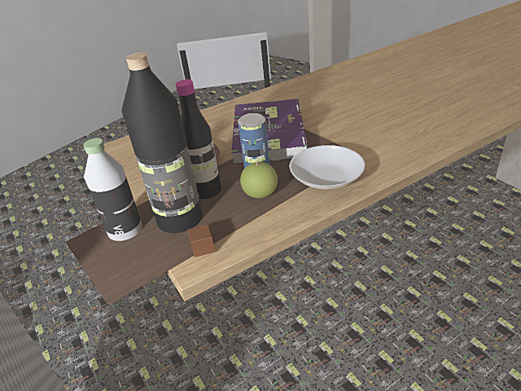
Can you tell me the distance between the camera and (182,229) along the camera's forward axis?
2.610ft

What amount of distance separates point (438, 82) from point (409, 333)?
3.131ft

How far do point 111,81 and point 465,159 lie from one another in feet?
8.199

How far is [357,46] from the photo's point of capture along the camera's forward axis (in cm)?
360.3

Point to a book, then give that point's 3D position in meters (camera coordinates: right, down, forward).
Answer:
(278,129), at (0.040, -0.153, 1.014)

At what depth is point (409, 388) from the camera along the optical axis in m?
1.494

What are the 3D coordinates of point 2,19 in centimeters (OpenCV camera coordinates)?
(-153.0, -103.8, 259.7)

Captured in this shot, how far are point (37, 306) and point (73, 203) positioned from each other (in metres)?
0.769

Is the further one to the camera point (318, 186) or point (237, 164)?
point (237, 164)

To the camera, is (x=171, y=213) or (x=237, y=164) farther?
(x=237, y=164)

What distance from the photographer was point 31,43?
9.068ft

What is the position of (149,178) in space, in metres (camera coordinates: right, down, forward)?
(-0.186, -0.028, 0.733)

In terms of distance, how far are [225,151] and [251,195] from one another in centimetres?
22.4

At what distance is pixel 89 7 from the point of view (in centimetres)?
297.0

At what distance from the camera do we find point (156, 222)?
32.00 inches

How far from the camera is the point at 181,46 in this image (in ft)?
6.658

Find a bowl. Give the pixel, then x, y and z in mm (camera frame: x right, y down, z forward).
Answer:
(326,166), at (139, -60, 916)

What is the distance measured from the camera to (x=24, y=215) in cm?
252.1

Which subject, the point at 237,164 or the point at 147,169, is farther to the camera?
the point at 237,164
